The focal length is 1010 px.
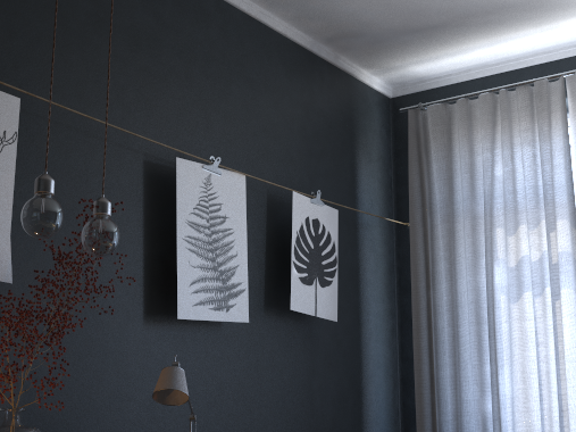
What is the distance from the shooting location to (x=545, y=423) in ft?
16.0

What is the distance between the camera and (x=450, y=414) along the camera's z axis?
5.16 metres

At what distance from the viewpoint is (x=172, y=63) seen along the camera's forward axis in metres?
4.34

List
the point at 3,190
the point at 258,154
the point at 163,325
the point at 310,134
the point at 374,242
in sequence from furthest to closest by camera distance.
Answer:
the point at 374,242 → the point at 310,134 → the point at 258,154 → the point at 163,325 → the point at 3,190

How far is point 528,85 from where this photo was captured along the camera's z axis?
17.3 feet

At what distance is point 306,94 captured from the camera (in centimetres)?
520

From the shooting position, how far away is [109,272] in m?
3.86

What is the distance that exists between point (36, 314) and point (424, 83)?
3.05 m

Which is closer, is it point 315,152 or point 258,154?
point 258,154

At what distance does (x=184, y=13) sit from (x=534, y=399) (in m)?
2.52

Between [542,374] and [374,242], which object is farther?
[374,242]

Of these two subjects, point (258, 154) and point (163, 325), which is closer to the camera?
point (163, 325)

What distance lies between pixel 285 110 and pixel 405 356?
1567 millimetres

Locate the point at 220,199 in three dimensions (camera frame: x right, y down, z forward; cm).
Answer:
(-29, -7, 433)

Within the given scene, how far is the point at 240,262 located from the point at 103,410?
95 cm

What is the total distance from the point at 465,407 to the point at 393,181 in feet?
4.59

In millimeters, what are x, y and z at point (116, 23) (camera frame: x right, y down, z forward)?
(-692, -779, 4080)

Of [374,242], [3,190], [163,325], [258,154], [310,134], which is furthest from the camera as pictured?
[374,242]

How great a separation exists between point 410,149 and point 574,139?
3.06 ft

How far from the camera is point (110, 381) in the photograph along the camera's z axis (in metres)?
3.79

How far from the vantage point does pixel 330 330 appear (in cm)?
507

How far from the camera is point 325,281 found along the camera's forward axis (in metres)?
4.90

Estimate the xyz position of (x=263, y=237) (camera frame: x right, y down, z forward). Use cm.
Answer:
(-12, 10, 471)
